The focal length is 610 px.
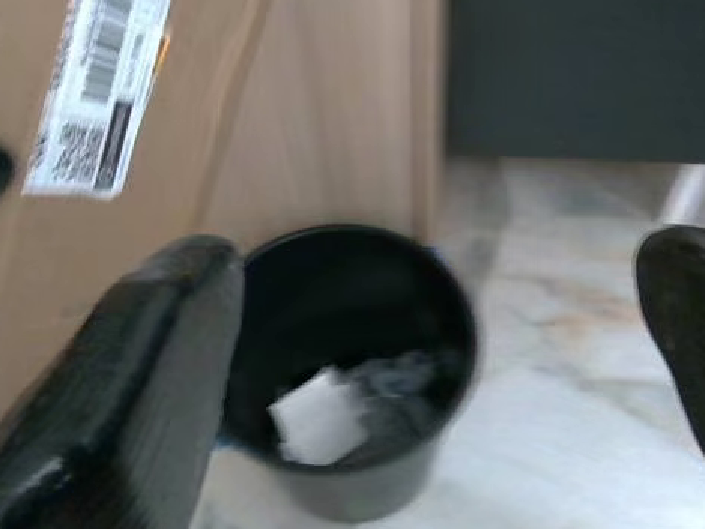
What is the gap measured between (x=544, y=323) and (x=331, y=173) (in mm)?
421

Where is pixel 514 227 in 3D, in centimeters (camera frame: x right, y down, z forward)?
(26.4, -6.0, 98.9)

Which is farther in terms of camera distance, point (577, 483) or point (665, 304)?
point (577, 483)

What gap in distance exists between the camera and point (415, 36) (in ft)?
1.739

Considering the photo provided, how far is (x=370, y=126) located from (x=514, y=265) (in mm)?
435

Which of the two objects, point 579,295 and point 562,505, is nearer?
point 562,505

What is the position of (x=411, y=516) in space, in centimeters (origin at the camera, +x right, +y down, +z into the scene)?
(7.2, 31.0, 74.5)

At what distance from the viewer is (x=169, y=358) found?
0.066 meters

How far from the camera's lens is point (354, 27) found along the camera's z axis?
0.533 metres

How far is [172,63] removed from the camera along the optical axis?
233mm

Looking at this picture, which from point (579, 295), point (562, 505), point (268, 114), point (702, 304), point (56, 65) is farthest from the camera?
point (579, 295)

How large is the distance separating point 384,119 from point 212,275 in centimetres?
54.0

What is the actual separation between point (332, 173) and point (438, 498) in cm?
42.2

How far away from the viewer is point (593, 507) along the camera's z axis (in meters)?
0.739

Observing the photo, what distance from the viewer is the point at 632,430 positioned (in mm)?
792

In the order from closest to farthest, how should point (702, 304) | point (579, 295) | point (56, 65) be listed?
point (702, 304)
point (56, 65)
point (579, 295)

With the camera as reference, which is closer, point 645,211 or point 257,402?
point 257,402

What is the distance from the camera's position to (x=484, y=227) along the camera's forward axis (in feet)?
3.257

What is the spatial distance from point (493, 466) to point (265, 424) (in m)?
0.297

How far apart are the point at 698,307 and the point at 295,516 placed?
0.750m

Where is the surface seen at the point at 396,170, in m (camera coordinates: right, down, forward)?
(0.046, -0.100, 0.649)

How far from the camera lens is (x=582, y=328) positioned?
880 millimetres

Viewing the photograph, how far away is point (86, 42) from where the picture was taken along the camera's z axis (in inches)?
8.08
